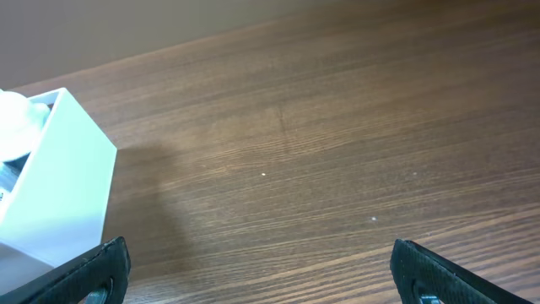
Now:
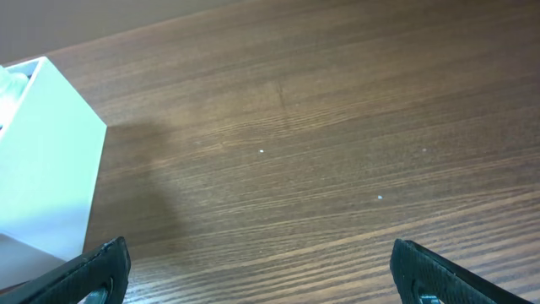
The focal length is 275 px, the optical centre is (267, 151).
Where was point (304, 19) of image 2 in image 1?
[302, 46]
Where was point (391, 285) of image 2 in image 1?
[385, 300]
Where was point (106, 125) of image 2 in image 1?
[117, 148]
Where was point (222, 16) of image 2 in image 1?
[225, 42]
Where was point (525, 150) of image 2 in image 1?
[506, 174]
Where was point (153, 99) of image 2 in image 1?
[161, 123]
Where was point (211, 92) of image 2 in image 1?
[215, 117]
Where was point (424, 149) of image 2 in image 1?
[415, 173]
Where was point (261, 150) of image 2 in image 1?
[263, 173]
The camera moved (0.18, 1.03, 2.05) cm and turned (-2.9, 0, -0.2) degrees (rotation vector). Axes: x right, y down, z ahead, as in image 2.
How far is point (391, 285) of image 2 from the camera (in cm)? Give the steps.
Match in image 1: (385, 300)
Lens distortion: small
Without the rotation = (385, 300) rotated by (2.9, 0, 0.2) degrees = (382, 283)
Disparity in x = 382 - 391 = -9 px, too small to triangulate
Estimated depth ≈ 18.8 cm
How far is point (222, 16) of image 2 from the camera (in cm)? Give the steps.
Match in image 1: (225, 42)
Lens distortion: small
Without the rotation = (225, 42) rotated by (2.9, 0, 0.2) degrees = (224, 25)
Disparity in y = 25 - 16 = 9 px, too small to triangulate
Estimated depth ≈ 50.9 cm
